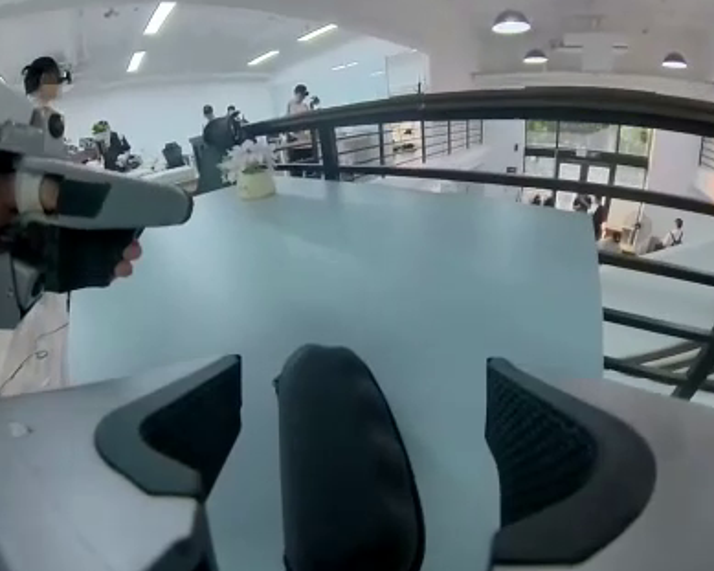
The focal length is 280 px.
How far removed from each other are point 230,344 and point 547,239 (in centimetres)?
51.0

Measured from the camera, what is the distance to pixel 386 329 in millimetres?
305

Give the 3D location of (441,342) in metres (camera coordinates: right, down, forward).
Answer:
(0.085, 0.060, 0.278)

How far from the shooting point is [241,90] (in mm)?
5247

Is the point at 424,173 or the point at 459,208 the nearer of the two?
the point at 459,208

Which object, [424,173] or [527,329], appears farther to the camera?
[424,173]

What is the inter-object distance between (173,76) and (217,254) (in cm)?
685.5

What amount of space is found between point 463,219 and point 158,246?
0.686 metres

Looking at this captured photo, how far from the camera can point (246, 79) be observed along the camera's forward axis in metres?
5.107

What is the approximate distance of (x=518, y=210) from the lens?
55.0 centimetres

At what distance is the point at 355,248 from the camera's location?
18.70 inches

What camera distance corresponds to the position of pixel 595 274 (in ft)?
1.054

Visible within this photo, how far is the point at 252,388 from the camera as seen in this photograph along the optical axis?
248mm

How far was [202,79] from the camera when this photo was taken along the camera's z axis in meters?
4.687

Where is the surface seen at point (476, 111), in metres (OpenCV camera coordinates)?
(0.324, -0.454, 0.603)

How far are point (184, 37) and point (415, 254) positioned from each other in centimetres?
605.7

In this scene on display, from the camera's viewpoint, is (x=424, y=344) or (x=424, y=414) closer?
(x=424, y=414)

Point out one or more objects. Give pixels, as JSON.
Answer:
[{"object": "pouch", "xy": [349, 480]}]
